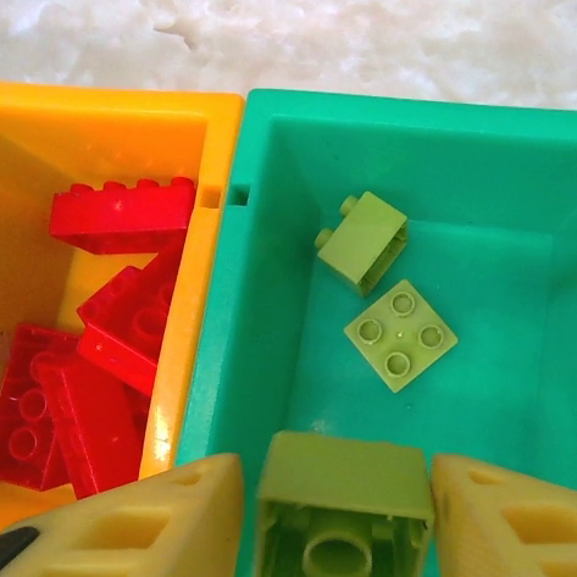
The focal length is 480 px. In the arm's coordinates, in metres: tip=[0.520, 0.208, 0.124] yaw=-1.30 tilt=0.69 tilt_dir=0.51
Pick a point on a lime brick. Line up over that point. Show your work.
Lime brick: at (344, 481)
Where the gripper would land: (336, 478)
Gap right in the picture ≈ 0.003 m
Gap up in the picture ≈ 0.001 m
Picture right, in the arm's axes = (cos(yaw), sin(yaw)) = (cos(-1.30), sin(-1.30)) = (0.267, -0.964)
Picture up, in the arm's axes = (-sin(yaw), cos(yaw)) = (0.964, 0.267)
Move = gap right × picture right + gap up × picture up = 0.003 × (0.267, -0.964) + 0.001 × (0.964, 0.267) = (0.002, -0.003) m
New position = tip + move = (0.520, 0.208) + (0.002, -0.003) = (0.522, 0.205) m
Length of the move = √(0.002² + (-0.003)²) = 0.004 m
Lined up before moving (within 0.02 m)? 0.004 < 0.02, so yes
